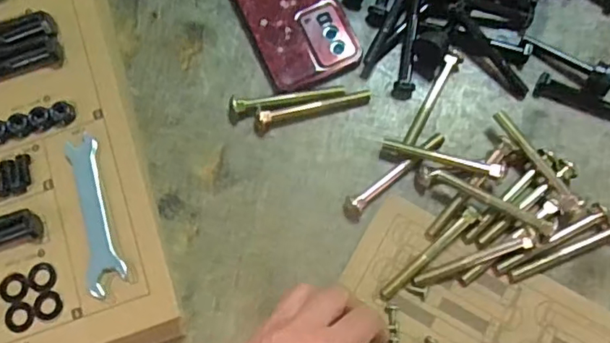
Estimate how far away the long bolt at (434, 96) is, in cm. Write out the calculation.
Edges: (457, 50), (407, 144)
Real span across the view ≈ 8.6 cm
Span in pixels = √((457 − 407)² + (144 − 50)²) = 106 px
Focal length ≈ 570 px
Distance = focal length × real span ÷ span in pixels = 570 × 8.6 ÷ 106 = 46.2 cm
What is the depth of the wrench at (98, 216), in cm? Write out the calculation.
Edges: (78, 143), (104, 298)
Real span across the view ≈ 11.1 cm
Span in pixels = √((104 − 78)² + (298 − 143)²) = 157 px
Distance = focal length × real span ÷ span in pixels = 570 × 11.1 ÷ 157 = 40.3 cm
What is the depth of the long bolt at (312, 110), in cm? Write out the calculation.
Edges: (254, 125), (370, 91)
Real span across the view ≈ 9.9 cm
Span in pixels = √((370 − 254)² + (125 − 91)²) = 121 px
Distance = focal length × real span ÷ span in pixels = 570 × 9.9 ÷ 121 = 46.6 cm
